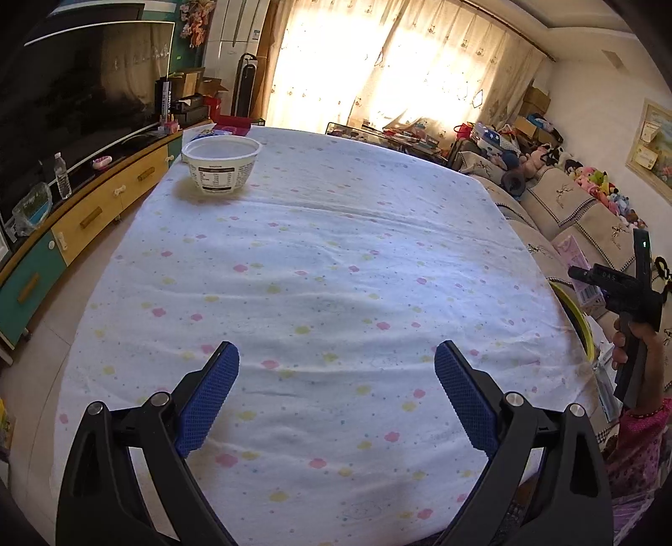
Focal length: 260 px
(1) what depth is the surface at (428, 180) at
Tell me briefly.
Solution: Estimated at 0.43 meters.
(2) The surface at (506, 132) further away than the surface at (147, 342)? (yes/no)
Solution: yes
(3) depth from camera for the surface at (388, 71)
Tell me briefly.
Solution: I'd say 2.03 meters.
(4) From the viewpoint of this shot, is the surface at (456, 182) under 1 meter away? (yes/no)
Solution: yes
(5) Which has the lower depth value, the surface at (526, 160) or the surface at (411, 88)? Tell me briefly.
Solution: The surface at (526, 160) sits closer.
